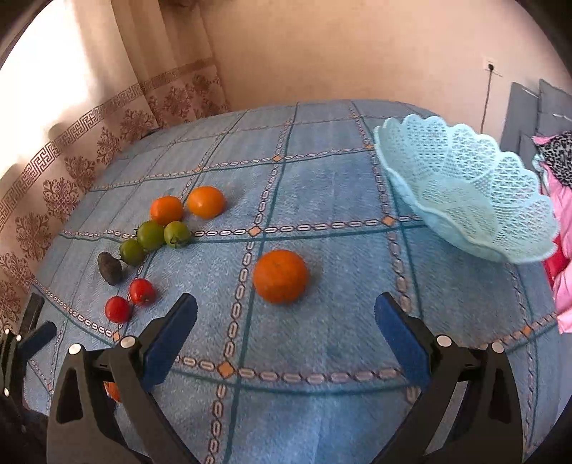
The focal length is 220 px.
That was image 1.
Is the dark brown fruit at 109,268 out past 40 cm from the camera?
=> No.
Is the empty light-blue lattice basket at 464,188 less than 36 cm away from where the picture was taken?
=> Yes.
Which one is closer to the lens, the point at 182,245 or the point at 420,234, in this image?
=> The point at 420,234.
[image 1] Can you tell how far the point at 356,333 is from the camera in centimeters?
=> 13.1 cm.
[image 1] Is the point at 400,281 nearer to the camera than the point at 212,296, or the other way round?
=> The point at 400,281.
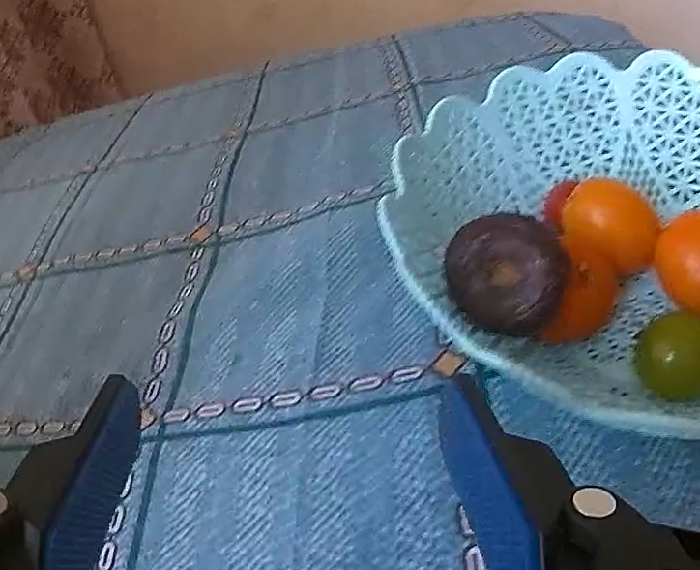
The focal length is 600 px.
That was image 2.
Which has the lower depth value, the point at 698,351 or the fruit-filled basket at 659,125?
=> The point at 698,351.
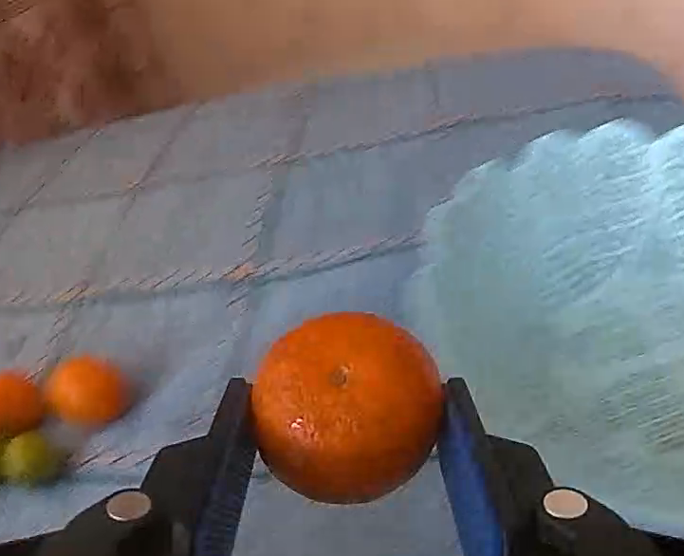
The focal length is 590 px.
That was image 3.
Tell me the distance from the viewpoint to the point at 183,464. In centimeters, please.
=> 8.8 cm.
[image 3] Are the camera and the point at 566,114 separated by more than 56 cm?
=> No.
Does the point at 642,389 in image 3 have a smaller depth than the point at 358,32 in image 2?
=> Yes.
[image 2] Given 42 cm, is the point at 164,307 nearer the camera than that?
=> Yes.
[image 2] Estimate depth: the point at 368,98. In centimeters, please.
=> 41.3 cm.
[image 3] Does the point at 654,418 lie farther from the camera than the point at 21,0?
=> No.
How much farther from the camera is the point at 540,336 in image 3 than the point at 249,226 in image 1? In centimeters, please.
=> 3.3 cm.
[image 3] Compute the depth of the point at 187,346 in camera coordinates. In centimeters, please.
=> 30.9 cm.
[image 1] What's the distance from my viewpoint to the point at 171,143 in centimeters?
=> 41.1 cm.
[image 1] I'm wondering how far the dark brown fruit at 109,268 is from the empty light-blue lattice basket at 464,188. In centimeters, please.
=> 40.7 cm.
